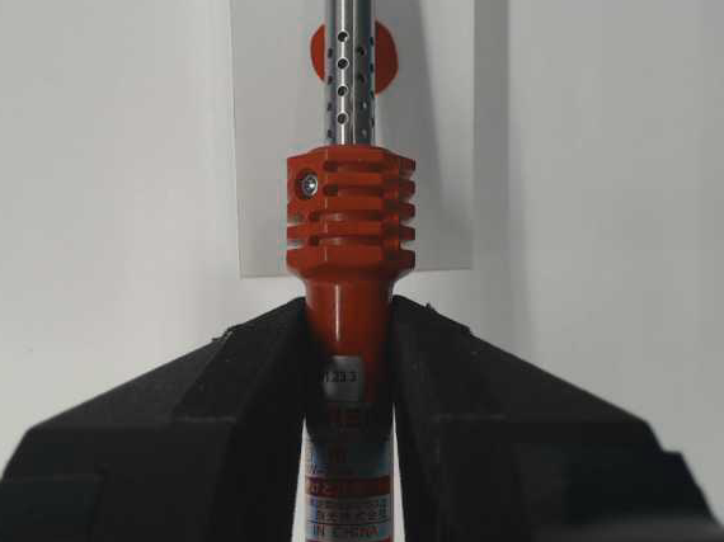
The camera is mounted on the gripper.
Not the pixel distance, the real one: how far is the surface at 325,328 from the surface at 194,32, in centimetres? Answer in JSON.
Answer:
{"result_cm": 9}
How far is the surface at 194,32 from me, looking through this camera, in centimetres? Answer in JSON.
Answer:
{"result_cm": 20}
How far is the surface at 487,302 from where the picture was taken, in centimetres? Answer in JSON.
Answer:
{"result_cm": 21}
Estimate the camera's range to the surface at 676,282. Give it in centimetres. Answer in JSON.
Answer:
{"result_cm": 22}
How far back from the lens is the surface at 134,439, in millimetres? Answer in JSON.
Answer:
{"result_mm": 77}
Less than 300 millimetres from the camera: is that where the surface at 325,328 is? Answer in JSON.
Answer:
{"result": true}
